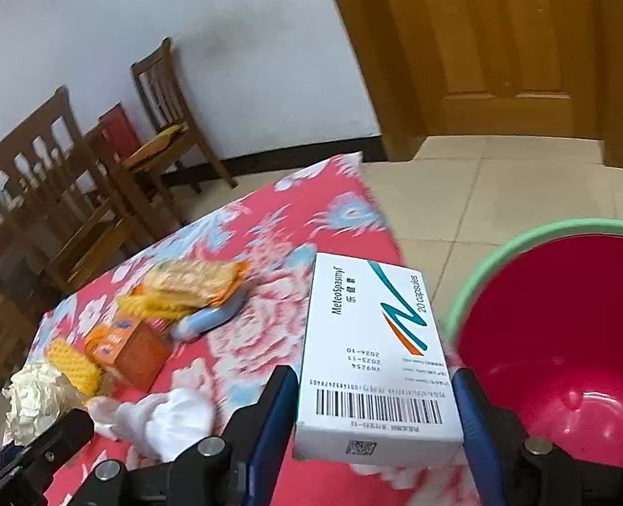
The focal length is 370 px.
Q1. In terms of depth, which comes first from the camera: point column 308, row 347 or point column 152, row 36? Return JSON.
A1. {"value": "point column 308, row 347"}

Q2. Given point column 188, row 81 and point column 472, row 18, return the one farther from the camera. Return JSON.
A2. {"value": "point column 188, row 81"}

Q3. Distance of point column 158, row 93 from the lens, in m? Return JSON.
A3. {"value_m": 1.79}

